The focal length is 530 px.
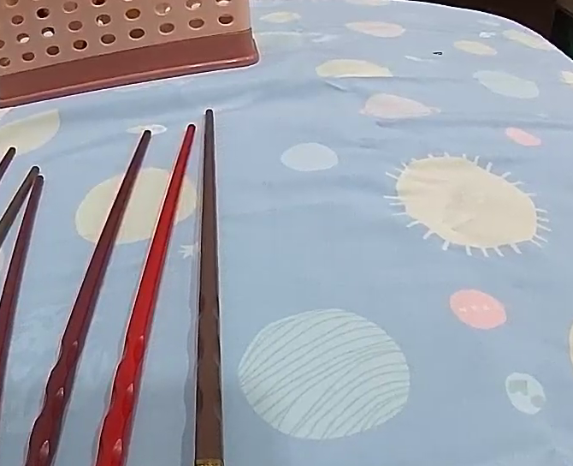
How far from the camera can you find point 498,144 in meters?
0.257

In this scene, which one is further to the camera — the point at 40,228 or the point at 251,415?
the point at 40,228

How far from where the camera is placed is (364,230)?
0.199 meters

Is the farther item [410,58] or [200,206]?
[410,58]

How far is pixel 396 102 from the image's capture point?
0.949 ft

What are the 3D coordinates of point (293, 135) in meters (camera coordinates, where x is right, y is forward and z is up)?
(0.004, 0.257, 0.048)

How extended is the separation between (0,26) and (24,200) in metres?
0.163

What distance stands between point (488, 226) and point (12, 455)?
0.188 meters

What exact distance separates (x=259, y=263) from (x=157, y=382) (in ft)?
0.191

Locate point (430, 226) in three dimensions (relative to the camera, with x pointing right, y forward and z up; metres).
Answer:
(0.056, 0.201, 0.004)

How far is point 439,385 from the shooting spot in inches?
5.67

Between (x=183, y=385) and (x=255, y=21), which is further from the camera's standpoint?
(x=255, y=21)

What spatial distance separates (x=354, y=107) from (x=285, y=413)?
0.624 ft

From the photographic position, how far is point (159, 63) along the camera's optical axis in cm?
33.6

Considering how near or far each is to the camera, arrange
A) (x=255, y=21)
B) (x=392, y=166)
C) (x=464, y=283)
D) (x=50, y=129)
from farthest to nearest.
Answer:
(x=255, y=21) > (x=50, y=129) > (x=392, y=166) > (x=464, y=283)

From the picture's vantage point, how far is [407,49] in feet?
1.219

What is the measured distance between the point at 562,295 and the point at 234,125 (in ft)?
0.566

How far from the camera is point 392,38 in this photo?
1.284 feet

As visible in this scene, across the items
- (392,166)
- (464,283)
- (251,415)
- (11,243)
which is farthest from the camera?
(392,166)

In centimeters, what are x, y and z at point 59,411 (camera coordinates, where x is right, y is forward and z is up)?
(-6.6, 13.7, -5.0)

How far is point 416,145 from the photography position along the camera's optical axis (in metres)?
0.251

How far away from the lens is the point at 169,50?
13.10 inches

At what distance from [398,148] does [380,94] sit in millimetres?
64
